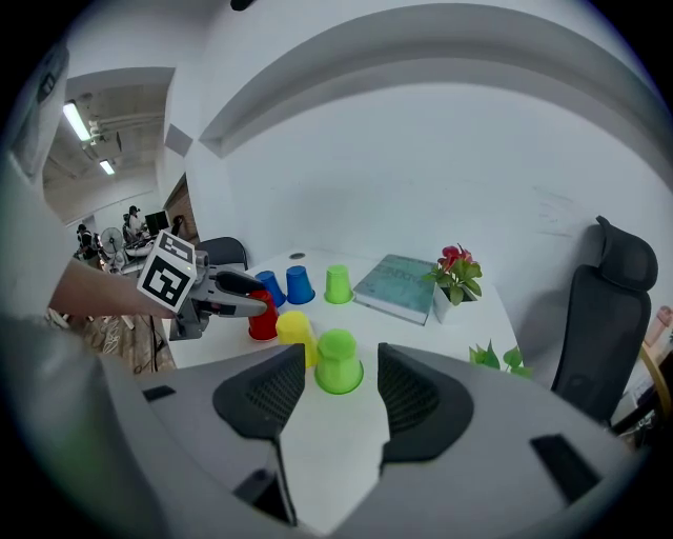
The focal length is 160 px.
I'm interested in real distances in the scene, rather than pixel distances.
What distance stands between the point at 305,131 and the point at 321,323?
26.23 inches

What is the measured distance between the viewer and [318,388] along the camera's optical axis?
20.1cm

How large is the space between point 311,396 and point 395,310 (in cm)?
22.3

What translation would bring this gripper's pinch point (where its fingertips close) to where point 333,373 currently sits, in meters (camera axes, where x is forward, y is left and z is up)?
(0.072, 0.002, -0.078)

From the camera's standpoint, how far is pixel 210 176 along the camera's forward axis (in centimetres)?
82.4

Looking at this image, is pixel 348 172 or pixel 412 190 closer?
pixel 412 190

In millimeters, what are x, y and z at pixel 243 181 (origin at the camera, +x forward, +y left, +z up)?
(791, 578, 510)

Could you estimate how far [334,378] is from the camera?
182 millimetres

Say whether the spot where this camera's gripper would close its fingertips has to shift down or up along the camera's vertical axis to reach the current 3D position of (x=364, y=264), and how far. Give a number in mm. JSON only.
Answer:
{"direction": "up", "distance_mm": 64}

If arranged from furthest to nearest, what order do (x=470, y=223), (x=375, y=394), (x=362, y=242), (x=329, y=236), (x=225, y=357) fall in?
1. (x=329, y=236)
2. (x=362, y=242)
3. (x=470, y=223)
4. (x=225, y=357)
5. (x=375, y=394)

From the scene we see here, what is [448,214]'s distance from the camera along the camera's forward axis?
1.295 ft

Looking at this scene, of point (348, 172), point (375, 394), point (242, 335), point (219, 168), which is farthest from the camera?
point (219, 168)

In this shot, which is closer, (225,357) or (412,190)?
(225,357)

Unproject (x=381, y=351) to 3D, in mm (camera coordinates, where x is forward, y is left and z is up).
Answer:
(101, -27, -57)

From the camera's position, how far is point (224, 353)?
247mm

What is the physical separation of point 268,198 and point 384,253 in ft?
2.067

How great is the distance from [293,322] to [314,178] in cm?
54.6

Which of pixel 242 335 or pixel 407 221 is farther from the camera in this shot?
pixel 407 221

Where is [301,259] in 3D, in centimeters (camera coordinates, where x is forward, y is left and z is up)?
(61.6, 15.7, 3.3)

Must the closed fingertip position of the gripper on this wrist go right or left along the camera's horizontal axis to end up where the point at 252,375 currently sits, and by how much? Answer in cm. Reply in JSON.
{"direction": "left", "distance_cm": 3.0}

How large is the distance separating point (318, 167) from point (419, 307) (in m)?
0.567

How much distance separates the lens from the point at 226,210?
1.010 metres

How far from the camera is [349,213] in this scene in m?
0.555

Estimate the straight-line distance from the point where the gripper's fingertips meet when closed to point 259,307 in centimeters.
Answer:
18.0

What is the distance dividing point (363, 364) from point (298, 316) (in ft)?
0.431

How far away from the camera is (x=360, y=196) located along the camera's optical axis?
50.8 cm

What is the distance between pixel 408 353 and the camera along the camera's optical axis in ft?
0.293
